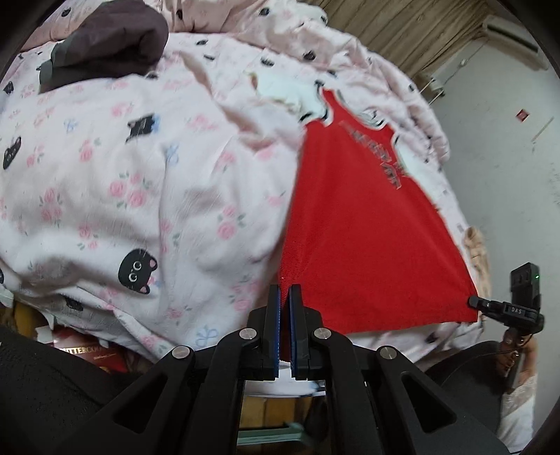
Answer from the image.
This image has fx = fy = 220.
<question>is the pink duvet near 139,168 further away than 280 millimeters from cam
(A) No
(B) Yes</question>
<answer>(A) No</answer>
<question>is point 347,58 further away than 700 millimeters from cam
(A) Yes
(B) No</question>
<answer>(B) No</answer>
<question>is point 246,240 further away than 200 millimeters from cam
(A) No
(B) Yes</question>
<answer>(A) No</answer>
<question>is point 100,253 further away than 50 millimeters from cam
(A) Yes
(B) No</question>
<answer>(A) Yes</answer>
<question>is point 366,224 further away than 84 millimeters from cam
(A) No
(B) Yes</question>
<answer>(B) Yes</answer>
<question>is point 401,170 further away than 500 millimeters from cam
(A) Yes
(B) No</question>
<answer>(B) No</answer>
